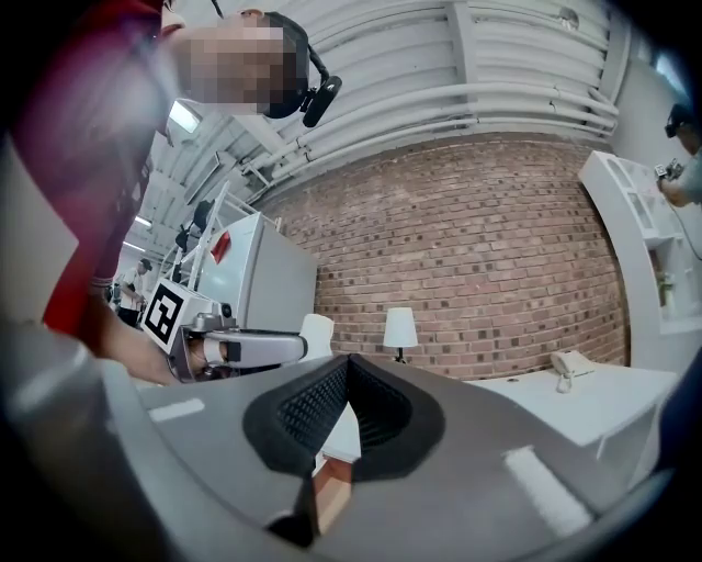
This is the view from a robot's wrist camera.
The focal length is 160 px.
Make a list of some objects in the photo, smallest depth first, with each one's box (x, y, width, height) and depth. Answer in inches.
1. white table lamp: [384, 307, 34, 56], 27.9 in
2. red cloth: [211, 232, 20, 33], 28.4 in

